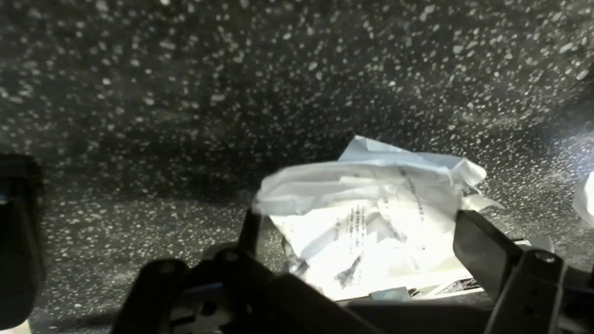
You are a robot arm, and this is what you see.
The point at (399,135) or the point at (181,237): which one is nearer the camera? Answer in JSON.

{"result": "point at (399,135)"}

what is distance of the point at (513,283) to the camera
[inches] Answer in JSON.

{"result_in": 3.7}

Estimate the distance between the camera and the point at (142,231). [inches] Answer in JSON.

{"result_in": 7.0}

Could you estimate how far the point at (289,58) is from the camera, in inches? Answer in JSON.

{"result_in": 4.4}

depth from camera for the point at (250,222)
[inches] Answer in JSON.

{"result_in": 5.5}

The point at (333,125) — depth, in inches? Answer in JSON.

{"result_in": 5.6}

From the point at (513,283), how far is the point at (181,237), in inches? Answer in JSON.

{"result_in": 6.0}

